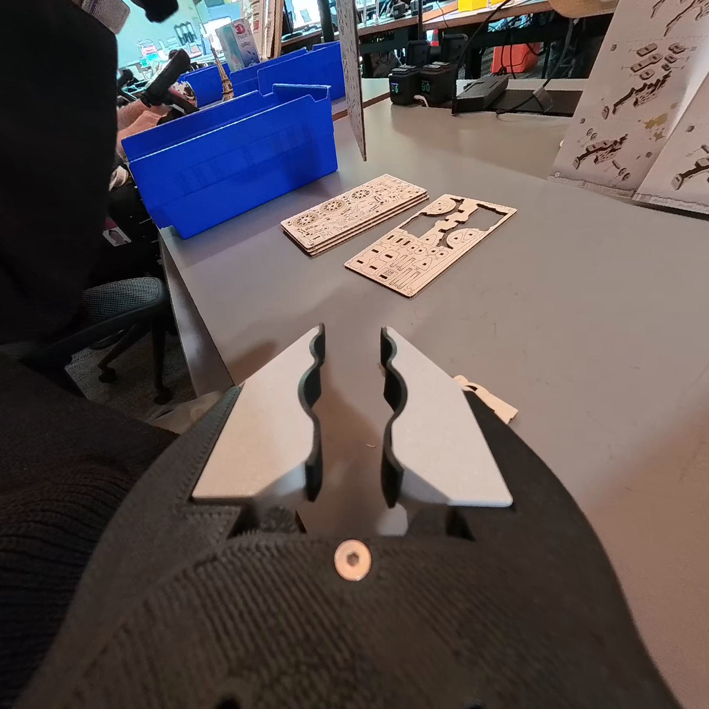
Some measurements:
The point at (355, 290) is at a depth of 27.8 cm.
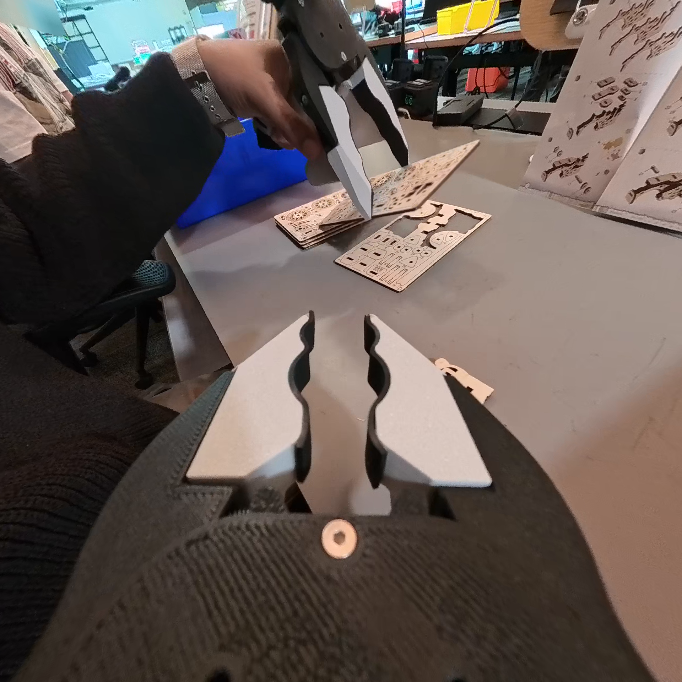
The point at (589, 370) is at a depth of 18.8 cm.
